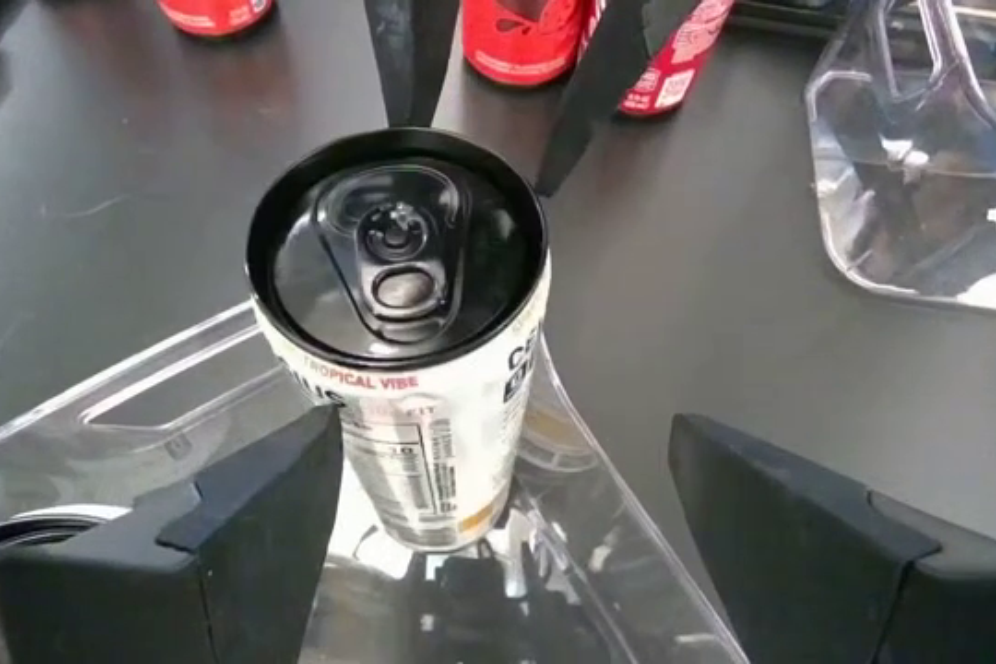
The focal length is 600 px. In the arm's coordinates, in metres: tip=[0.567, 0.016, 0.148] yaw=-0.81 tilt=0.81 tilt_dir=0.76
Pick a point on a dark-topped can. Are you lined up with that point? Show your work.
Dark-topped can: pixel (401, 259)
Where the gripper would land if lowered straight down: (483, 538)
Error right in the picture ≈ -0.019 m
Error up in the picture ≈ 0.022 m
Picture right, in the arm's axes = (cos(yaw), sin(yaw)) = (cos(-0.81), sin(-0.81)) = (0.689, -0.724)
Picture up, in the arm's axes = (-sin(yaw), cos(yaw)) = (0.724, 0.689)
Move = error right · picture right + error up · picture up = -0.019 · (0.689, -0.724) + 0.022 · (0.724, 0.689) = (0.003, 0.029) m
Goal = tip + move = (0.567, 0.016) + (0.003, 0.029) = (0.570, 0.045) m
Length of the move = √(0.003² + 0.029²) = 0.029 m
Lined up (within 0.02 m)? 0.029 ≥ 0.02, so no
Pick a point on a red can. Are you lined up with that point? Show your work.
Red can: pixel (519, 30)
Where the gripper would land if lowered straight down: (483, 538)
Error right in the picture ≈ 0.019 m
Error up in the picture ≈ 0.216 m
Picture right, in the arm's axes = (cos(yaw), sin(yaw)) = (cos(-0.81), sin(-0.81)) = (0.689, -0.724)
Picture up, in the arm's axes = (-sin(yaw), cos(yaw)) = (0.724, 0.689)
Move = error right · picture right + error up · picture up = 0.019 · (0.689, -0.724) + 0.216 · (0.724, 0.689) = (0.169, 0.135) m
Goal = tip + move = (0.567, 0.016) + (0.169, 0.135) = (0.736, 0.151) m
Length of the move = √(0.169² + 0.135²) = 0.216 m
Lined up (within 0.02 m)? 0.216 ≥ 0.02, so no
